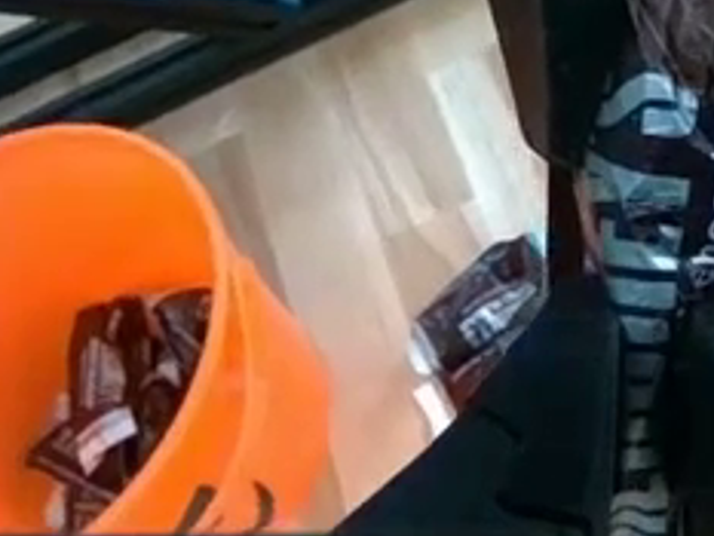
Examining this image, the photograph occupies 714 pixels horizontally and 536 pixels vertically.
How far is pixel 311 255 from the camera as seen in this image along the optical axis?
1.416ft

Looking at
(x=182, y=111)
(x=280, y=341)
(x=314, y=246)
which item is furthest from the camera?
(x=182, y=111)

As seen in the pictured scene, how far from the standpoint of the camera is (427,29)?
0.455 m

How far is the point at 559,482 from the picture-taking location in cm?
6.5

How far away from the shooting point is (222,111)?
48.3 centimetres

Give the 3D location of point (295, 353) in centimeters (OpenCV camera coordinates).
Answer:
(-2.0, 3.0, 37.2)

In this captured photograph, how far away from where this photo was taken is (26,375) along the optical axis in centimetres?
41.1

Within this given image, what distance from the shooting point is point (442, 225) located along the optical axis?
0.413 m

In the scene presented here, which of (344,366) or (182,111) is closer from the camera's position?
(344,366)

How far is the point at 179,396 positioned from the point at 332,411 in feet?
0.193

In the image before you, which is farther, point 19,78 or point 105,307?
point 19,78

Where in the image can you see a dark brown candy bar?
[697,84]

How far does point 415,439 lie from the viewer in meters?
0.382

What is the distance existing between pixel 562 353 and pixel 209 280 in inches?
12.83

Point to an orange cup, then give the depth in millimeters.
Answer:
(1, 359), 403 millimeters

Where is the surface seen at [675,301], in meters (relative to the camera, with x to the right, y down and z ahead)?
(0.031, 0.003, 0.094)

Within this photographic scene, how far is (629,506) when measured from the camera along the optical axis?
9.8 cm

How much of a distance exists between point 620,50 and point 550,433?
0.041m

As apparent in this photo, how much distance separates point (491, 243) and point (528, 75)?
0.303 metres
